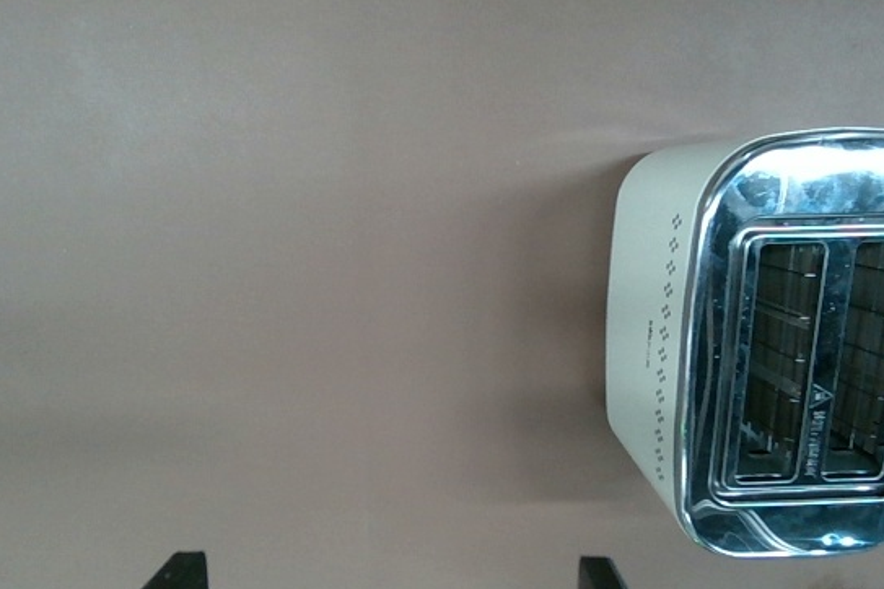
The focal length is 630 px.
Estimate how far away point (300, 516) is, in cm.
56.1
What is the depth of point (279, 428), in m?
0.54
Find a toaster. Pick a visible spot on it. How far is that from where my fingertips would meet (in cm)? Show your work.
Where the fingertips would meet: at (398, 570), depth: about 16.4 cm
Toaster: at (782, 313), depth: about 36.2 cm
Ahead = object depth - fingertip depth = 36.2 - 16.4 = 19.8 cm
Right of the fingertips: about 20.9 cm
Down from the fingertips: about -7.6 cm
Straight-line distance = sqrt(ahead^2 + right^2 + down^2) = sqrt(19.8^2 + 20.9^2 + (-7.6)^2) = 29.8 cm
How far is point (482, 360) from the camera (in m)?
0.53
